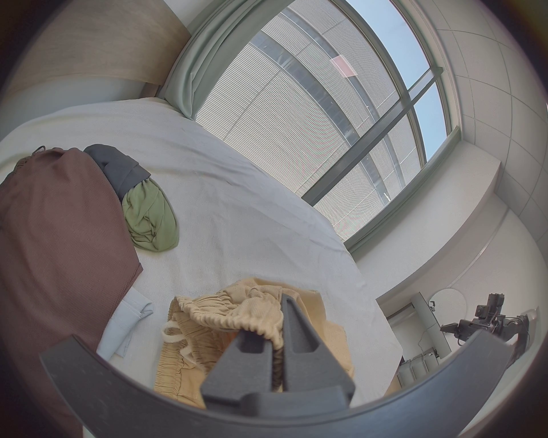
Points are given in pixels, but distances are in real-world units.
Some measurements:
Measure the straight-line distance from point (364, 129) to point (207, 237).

Approximately 1690 mm.

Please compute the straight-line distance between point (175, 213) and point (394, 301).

Approximately 2826 mm.

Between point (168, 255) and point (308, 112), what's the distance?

Approximately 1330 mm.

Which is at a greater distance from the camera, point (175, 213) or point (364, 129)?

Point (364, 129).

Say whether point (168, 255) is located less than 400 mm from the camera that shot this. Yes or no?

Yes.

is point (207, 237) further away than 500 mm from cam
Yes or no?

No.

